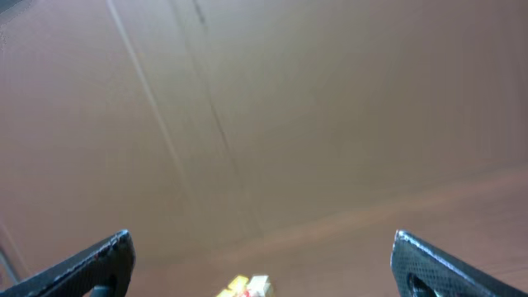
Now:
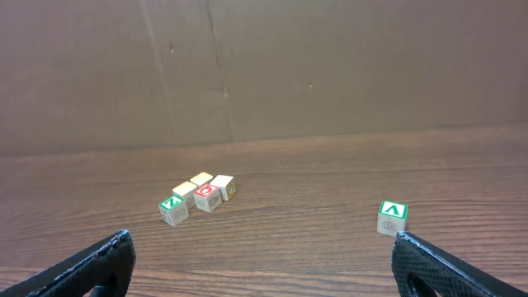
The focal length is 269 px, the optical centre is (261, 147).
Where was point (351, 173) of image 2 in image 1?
[383, 248]
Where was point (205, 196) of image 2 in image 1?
out of view
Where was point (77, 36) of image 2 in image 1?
[113, 170]
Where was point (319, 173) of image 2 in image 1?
[352, 254]
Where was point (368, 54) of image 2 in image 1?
[365, 130]
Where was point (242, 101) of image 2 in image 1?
[263, 195]
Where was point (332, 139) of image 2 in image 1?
[356, 214]
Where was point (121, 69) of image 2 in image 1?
[152, 189]
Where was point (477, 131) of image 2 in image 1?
[499, 175]
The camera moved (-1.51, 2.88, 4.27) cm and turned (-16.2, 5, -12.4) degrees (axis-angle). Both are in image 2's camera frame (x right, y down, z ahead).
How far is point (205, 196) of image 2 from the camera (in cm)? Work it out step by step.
Match in image 1: out of view, so can't triangulate
Depth ≈ 40.6 cm
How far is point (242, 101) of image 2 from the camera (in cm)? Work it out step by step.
Match in image 1: (263, 195)
Lens distortion: small
With the camera's turn undone = (263, 195) rotated by (16.2, -5, 12.4) degrees = (238, 116)
Disparity in y = 116 - 101 = 15 px
Pixels from centre = 116 - 147 = -31 px
Depth = (focal length × move down - pixels from centre × move ahead) / disparity = (269 × 2.88 - (-31) × 4.27) / 15 = (774.72 - (-132.37)) / 15 = 907.09 / 15 = 60.5 cm
